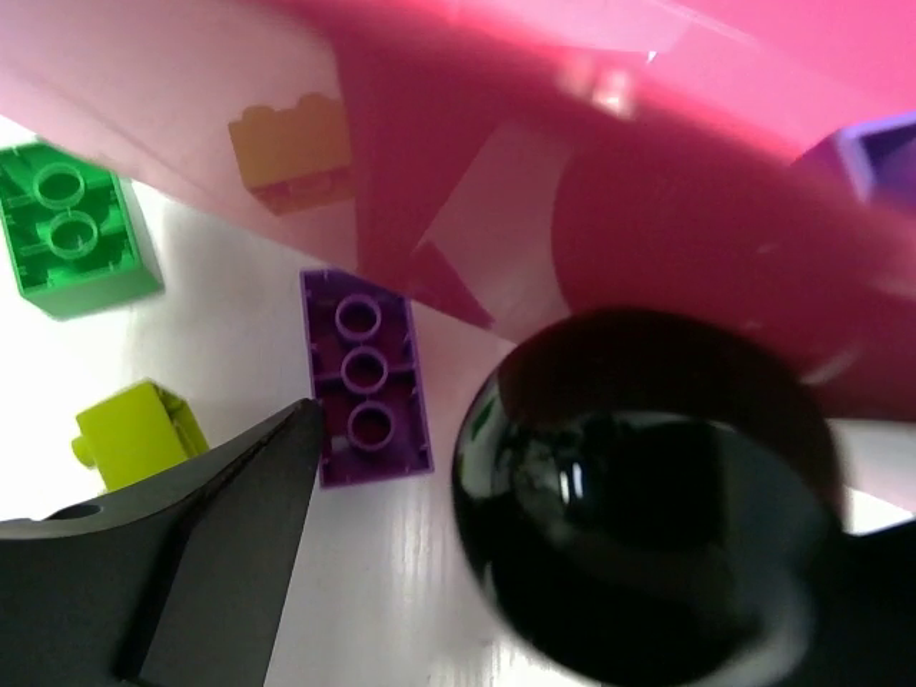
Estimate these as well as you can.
1. If the image were cropped to keep only x >= width / 2, would the yellow-green lego at (140, 432) be cut out?
yes
2. If the photo were cut vertically halfway between the purple lego at (367, 385) and the yellow-green lego at (140, 432), would the yellow-green lego at (140, 432) be on the left or right piece?
left
3. A robot computes the horizontal offset from the dark green lego at (80, 256) to the purple lego at (367, 385) in image pixels, with x increasing rightward. Is that offset negative or positive?
positive
4. A gripper heading camera-right to come level with the dark green lego at (80, 256) halts here. Which error is this, overshot or stopped short?
overshot
5. If this image loads line by line from the bottom up, which of the purple lego at (367, 385) or the dark green lego at (80, 256) appears on screen first?
the purple lego
